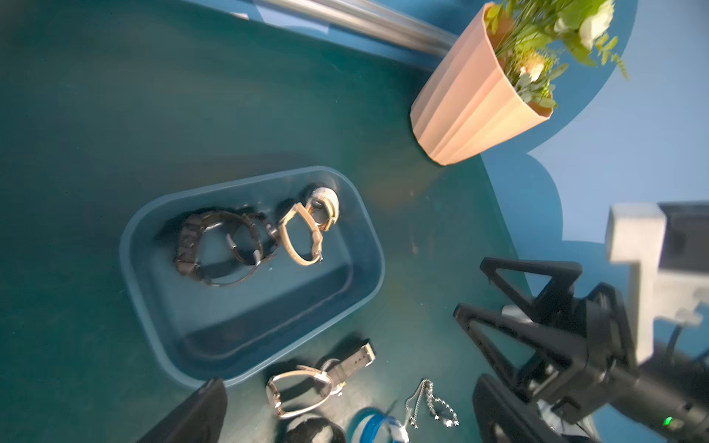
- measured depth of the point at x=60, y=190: 0.22m
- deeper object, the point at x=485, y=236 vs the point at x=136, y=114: the point at x=485, y=236
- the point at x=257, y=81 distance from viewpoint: 0.35m
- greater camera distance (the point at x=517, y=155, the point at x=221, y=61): the point at x=517, y=155
